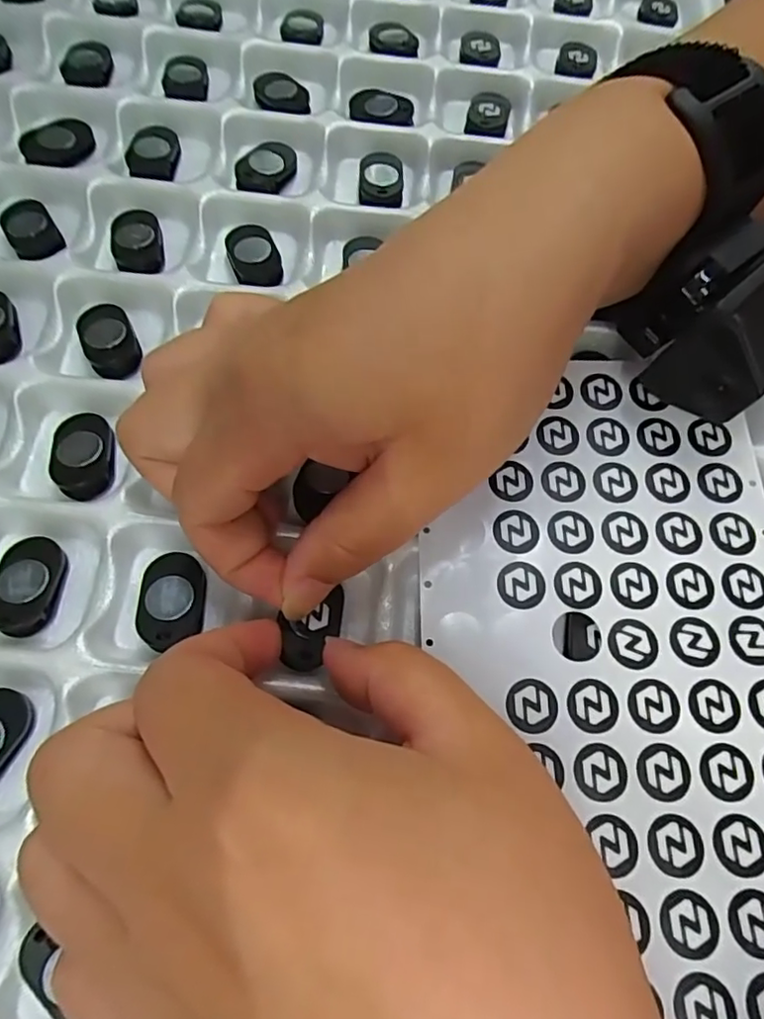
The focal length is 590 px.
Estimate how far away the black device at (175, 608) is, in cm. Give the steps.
Edges: (164, 554), (164, 652)
True size ≈ 2.8 cm
Apparent size = 652 - 554 = 98 px
Distance from the camera = focal length × true size / apparent size = 590 × 2.8 / 98 = 16.9 cm
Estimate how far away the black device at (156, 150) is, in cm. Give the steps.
Edges: (125, 153), (181, 152)
True size ≈ 2.2 cm
Apparent size = √((181 - 125)² + (153 - 152)²) = 56 px
Distance from the camera = focal length × true size / apparent size = 590 × 2.2 / 56 = 23.2 cm
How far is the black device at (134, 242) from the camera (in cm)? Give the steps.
Edges: (137, 210), (137, 273)
True size ≈ 2.4 cm
Apparent size = 273 - 210 = 63 px
Distance from the camera = focal length × true size / apparent size = 590 × 2.4 / 63 = 22.5 cm
